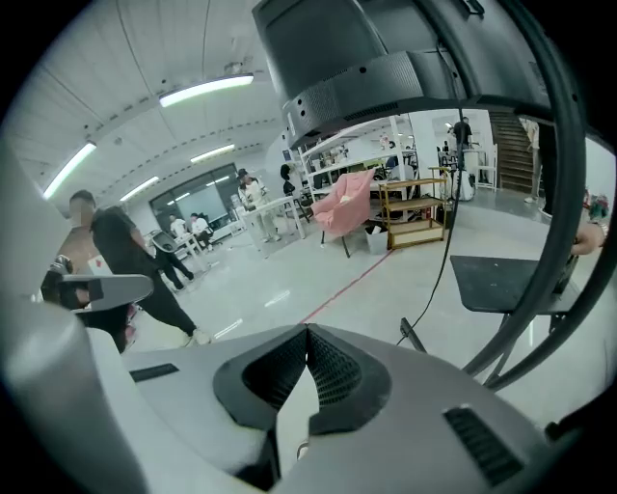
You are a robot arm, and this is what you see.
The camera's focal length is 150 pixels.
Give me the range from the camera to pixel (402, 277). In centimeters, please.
112cm
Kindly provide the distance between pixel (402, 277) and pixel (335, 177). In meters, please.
3.05m
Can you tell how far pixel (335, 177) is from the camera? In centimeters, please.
334cm
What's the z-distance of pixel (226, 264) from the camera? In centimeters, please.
261cm
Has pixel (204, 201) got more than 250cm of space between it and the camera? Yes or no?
Yes
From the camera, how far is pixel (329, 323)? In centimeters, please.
98cm
